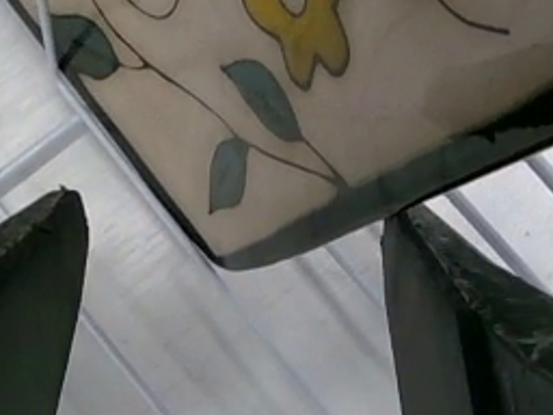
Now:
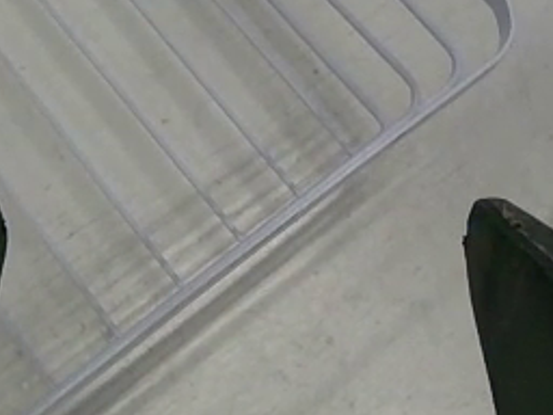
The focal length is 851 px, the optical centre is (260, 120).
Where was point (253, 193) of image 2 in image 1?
out of view
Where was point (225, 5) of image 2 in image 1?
hidden
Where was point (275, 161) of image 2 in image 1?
out of view
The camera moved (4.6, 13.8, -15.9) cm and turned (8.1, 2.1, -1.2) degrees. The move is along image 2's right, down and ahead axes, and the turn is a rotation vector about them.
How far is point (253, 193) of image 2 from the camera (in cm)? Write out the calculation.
Match in image 1: out of view, so can't triangulate
Depth by eye ≈ 36.1 cm
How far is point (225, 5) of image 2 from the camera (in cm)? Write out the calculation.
Match in image 1: hidden, so can't triangulate
Depth by eye ≈ 39.4 cm
